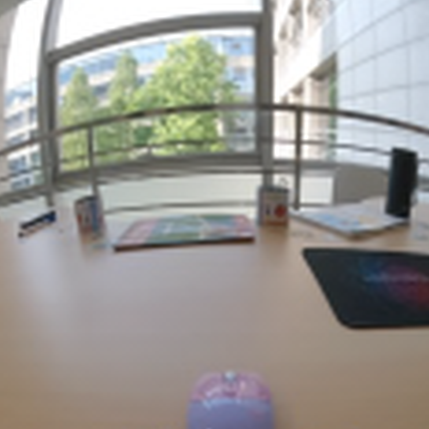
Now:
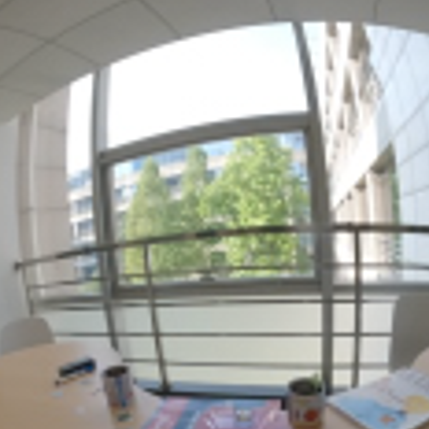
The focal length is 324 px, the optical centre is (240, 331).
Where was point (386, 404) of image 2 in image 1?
[342, 217]
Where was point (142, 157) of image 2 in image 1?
[89, 52]
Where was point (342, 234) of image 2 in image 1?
[285, 115]
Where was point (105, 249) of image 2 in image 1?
[47, 138]
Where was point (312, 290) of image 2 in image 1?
[252, 163]
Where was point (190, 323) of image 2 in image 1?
[131, 199]
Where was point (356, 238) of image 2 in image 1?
[299, 120]
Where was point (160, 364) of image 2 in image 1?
hidden
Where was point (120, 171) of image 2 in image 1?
[65, 68]
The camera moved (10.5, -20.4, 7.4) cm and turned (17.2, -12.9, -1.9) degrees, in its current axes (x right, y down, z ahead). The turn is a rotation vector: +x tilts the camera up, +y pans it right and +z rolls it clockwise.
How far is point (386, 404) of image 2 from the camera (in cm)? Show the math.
Same point in image 1: (342, 217)
Lens distortion: too large to triangulate
Depth ≈ 62.6 cm
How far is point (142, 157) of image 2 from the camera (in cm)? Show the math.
Same point in image 1: (89, 52)
Lens distortion: too large to triangulate
Depth ≈ 192.9 cm
